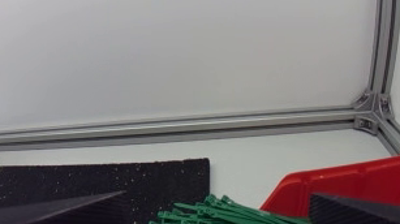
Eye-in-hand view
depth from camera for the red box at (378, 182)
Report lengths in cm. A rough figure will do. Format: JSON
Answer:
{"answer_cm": 30}
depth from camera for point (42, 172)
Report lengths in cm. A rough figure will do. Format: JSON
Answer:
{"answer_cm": 53}
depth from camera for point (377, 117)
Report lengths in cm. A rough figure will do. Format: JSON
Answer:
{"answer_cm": 54}
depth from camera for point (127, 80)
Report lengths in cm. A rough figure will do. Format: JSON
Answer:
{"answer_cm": 60}
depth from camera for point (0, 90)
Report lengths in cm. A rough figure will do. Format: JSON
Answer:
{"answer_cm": 61}
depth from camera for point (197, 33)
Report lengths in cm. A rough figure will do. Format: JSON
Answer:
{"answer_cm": 55}
